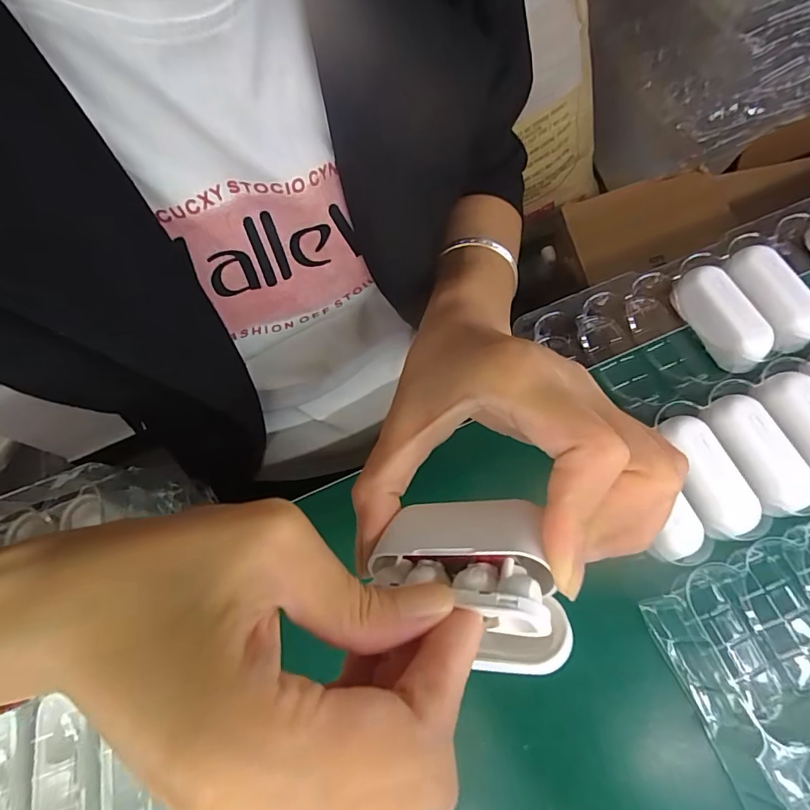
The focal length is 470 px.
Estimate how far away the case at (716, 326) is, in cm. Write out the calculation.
Edge pixels: (687, 271), (758, 364)
Actual span ≈ 6.7 cm
Span in pixels = √((758 − 687)² + (364 − 271)²) = 117 px
Distance from the camera = focal length × actual span / span in pixels = 470 × 6.7 / 117 = 26.9 cm
